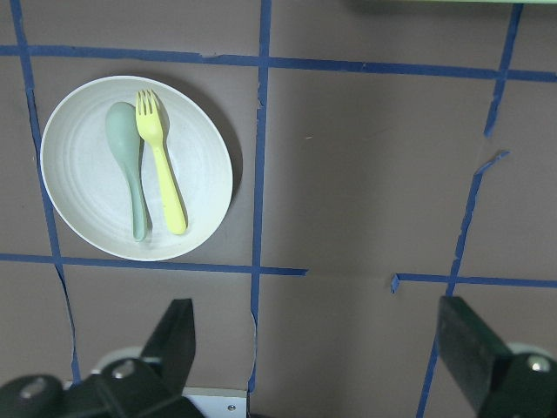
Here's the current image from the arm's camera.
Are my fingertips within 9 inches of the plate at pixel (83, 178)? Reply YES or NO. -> NO
